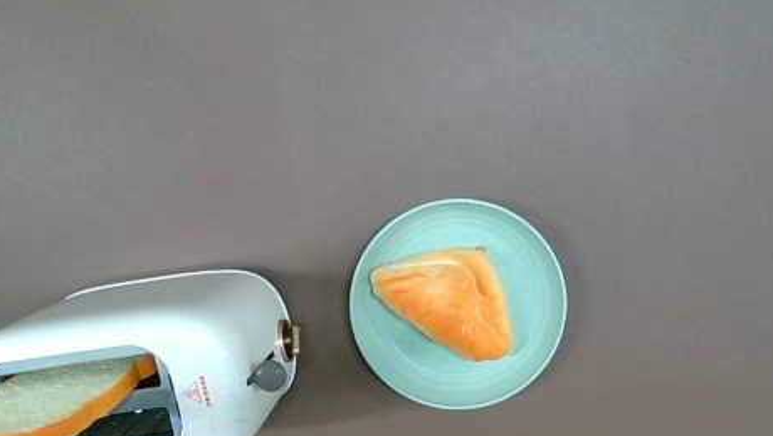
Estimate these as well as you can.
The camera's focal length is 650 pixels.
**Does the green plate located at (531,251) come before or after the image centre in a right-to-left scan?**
before

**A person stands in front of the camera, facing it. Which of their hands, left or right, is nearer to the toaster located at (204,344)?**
right

